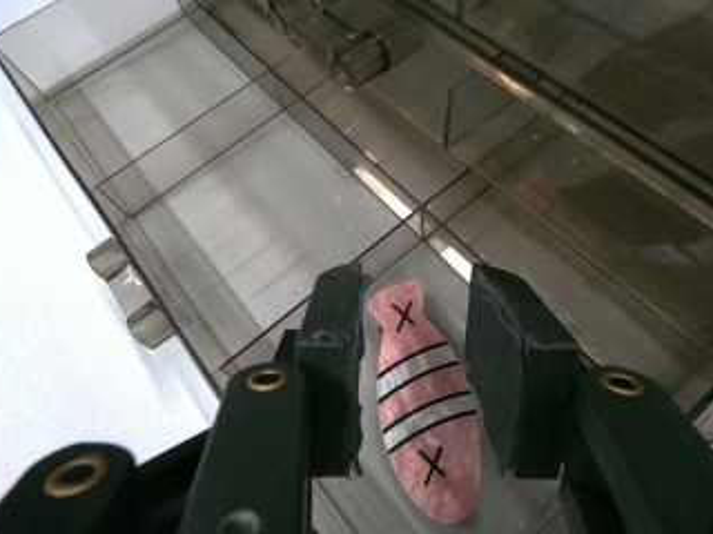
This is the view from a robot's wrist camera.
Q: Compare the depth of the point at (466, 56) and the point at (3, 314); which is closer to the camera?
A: the point at (466, 56)
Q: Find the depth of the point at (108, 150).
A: 17.4 centimeters
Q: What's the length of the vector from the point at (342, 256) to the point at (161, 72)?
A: 11.2 centimeters
